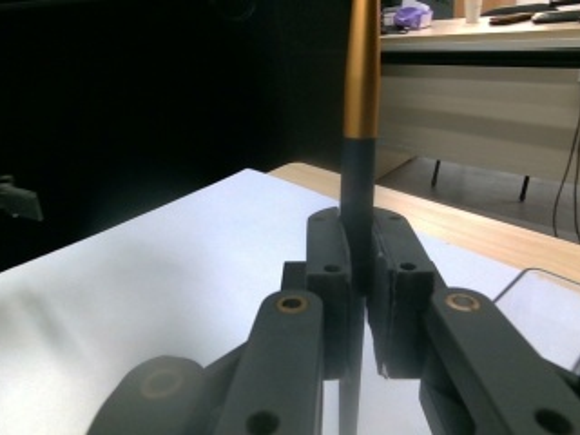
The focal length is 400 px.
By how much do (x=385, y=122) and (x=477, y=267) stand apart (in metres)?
1.545

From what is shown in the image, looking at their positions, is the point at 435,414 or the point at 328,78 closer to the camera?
the point at 435,414

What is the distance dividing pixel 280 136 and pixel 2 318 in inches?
55.65

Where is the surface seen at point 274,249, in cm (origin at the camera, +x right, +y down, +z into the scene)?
(-1.7, 3.7, 45.9)

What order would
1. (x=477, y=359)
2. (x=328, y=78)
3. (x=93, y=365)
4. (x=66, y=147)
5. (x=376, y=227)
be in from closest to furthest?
(x=477, y=359)
(x=376, y=227)
(x=93, y=365)
(x=66, y=147)
(x=328, y=78)

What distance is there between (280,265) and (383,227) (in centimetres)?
33.9

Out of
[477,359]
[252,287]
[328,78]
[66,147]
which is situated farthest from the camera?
[328,78]

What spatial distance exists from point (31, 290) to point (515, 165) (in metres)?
1.507

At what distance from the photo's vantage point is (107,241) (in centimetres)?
54.6

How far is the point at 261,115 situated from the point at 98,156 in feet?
2.292

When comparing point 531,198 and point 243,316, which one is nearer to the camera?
point 243,316

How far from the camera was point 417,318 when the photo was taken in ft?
0.249

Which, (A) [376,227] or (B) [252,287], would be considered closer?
(A) [376,227]

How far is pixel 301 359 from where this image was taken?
0.055m

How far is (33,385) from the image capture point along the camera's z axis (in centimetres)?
34.0

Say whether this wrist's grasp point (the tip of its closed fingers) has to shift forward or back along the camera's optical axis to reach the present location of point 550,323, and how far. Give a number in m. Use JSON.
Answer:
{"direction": "forward", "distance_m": 0.094}

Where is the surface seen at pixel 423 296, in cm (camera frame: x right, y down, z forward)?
(2.6, 1.5, 7.5)

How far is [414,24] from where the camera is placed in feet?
5.705

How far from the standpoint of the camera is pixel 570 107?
3.905ft

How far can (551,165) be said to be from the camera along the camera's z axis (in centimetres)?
130.8

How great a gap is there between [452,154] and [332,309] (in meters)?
1.697

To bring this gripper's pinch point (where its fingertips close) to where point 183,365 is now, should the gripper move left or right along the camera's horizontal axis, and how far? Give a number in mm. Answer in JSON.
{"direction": "left", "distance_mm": 32}

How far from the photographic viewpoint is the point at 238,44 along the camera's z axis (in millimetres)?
1572

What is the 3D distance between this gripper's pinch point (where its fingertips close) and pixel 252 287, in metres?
0.304

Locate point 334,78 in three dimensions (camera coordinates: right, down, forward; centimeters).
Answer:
(16.5, -51.0, 143.5)

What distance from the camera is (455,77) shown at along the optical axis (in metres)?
1.449

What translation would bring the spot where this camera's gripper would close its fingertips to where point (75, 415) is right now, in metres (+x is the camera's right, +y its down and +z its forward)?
(-0.177, 0.143, 0.194)
